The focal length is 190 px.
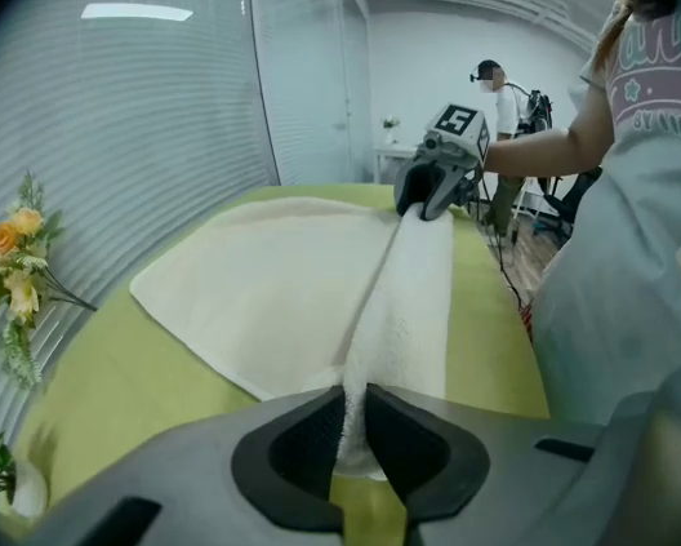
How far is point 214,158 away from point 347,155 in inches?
50.98

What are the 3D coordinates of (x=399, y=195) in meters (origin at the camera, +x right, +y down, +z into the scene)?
(0.090, -0.122, 0.288)

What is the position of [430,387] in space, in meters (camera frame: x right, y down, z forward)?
(0.061, 0.078, 0.112)

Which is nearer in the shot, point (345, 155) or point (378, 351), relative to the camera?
point (378, 351)

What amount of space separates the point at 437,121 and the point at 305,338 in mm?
360

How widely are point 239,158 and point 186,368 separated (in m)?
0.62

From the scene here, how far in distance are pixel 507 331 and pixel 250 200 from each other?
1.895 ft

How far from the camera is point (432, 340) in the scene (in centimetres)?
13.1

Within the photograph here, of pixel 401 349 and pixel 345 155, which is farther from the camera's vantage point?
pixel 345 155

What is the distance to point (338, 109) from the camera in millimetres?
1166

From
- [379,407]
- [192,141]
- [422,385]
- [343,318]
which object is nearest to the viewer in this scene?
[379,407]

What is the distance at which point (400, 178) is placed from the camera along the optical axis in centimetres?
29.8

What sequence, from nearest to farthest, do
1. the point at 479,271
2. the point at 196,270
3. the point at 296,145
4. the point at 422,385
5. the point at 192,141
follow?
the point at 422,385 < the point at 479,271 < the point at 196,270 < the point at 192,141 < the point at 296,145

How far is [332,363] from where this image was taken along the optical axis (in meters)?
0.14

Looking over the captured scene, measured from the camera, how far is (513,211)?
2.20 meters

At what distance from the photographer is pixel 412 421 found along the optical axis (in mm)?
64

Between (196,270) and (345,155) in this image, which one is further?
(345,155)

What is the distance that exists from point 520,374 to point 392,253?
0.16m

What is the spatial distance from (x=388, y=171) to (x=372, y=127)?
63.5cm

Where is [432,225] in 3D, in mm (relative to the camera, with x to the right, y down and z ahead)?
(128, -69, 255)

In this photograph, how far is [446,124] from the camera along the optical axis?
0.24 metres

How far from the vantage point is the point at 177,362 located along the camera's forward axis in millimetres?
141

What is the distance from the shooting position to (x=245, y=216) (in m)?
0.36
